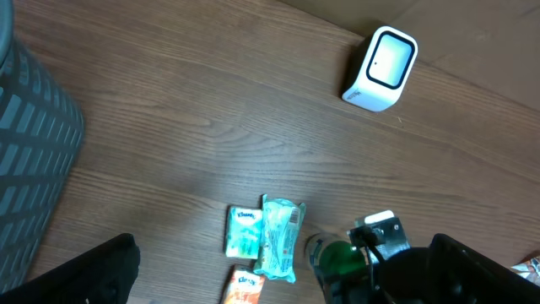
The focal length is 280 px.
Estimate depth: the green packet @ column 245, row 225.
41.8 cm

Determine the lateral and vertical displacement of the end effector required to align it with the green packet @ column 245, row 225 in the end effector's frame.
left by 4.0 cm, down by 21.1 cm

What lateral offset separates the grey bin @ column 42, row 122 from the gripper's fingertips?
left by 22.2 cm

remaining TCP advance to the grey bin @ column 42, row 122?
17.8 cm

